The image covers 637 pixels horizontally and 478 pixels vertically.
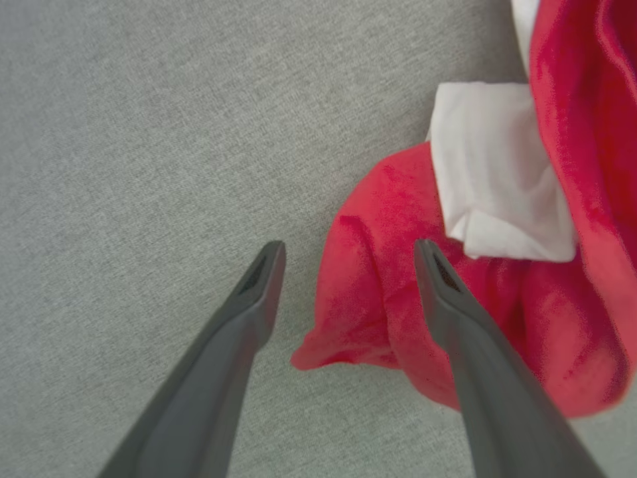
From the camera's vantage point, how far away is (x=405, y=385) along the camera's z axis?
146mm

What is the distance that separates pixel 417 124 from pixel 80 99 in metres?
0.155

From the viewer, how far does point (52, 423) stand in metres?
0.165

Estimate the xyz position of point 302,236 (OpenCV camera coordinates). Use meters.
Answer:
(-0.007, -0.001, 0.143)

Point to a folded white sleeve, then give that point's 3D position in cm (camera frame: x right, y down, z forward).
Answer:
[497, 179], at (5.9, -2.0, 10.3)

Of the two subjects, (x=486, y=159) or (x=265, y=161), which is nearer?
(x=486, y=159)

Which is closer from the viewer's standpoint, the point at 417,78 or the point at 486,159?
the point at 486,159

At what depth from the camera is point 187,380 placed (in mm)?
64

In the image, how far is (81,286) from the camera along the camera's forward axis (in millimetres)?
156

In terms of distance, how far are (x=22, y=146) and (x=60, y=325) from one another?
8.8cm

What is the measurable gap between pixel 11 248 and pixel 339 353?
0.165 metres

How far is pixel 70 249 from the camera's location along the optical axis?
0.509ft

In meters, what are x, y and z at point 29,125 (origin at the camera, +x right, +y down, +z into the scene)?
(-0.138, -0.054, 0.155)

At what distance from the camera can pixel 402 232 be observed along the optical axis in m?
0.115

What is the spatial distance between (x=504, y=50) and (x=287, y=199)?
11.3cm

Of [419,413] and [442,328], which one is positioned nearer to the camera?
[442,328]

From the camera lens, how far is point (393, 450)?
0.493ft

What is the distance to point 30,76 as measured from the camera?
0.508ft
